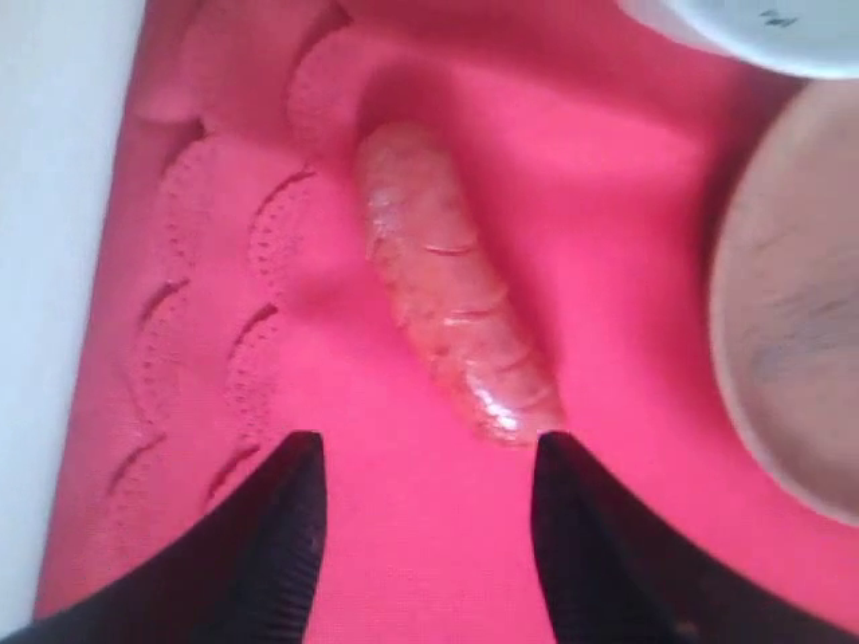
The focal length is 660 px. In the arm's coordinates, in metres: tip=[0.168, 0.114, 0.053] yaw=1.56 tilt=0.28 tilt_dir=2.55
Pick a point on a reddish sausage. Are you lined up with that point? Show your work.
Reddish sausage: at (442, 324)
Going straight down, the gripper lands at: (390, 386)
Offset right in the image ≈ 0.010 m
Offset up in the image ≈ 0.022 m
Image right, in the arm's axes = (cos(yaw), sin(yaw)) = (cos(1.56), sin(1.56)) = (0.011, 1.000)
Image up, in the arm's axes = (-sin(yaw), cos(yaw)) = (-1.000, 0.011)
Move = offset right × image right + offset up × image up = 0.010 × (0.011, 1.000) + 0.022 × (-1.000, 0.011) = (-0.022, 0.010) m
Goal = tip + move = (0.168, 0.114) + (-0.022, 0.010) = (0.146, 0.124) m
Distance to move = √((-0.022)² + 0.010²) = 0.024 m
Lined up (within 0.02 m)? 0.024 ≥ 0.02, so no
